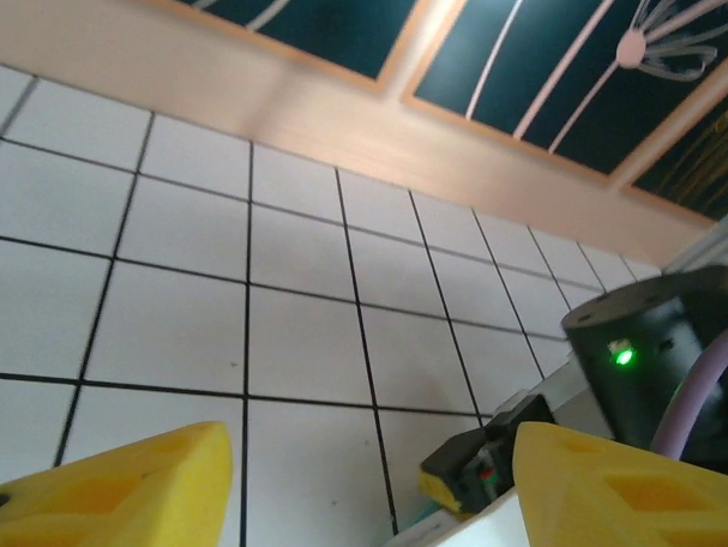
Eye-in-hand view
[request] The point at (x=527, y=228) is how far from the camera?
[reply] 67.0 cm
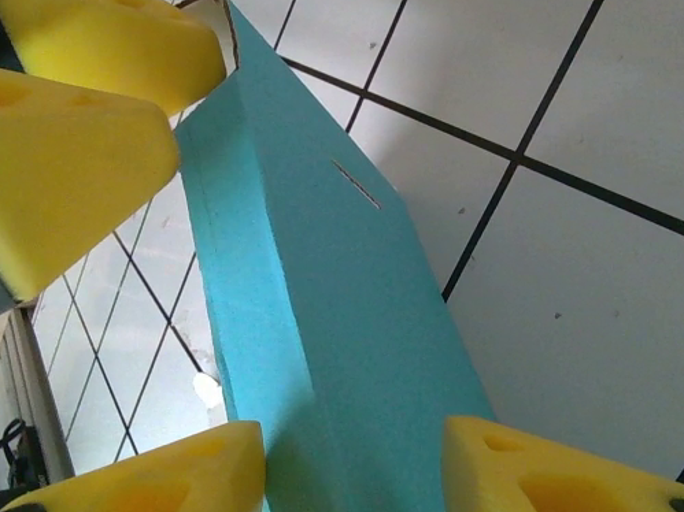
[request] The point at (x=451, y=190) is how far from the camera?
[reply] 22.6 cm
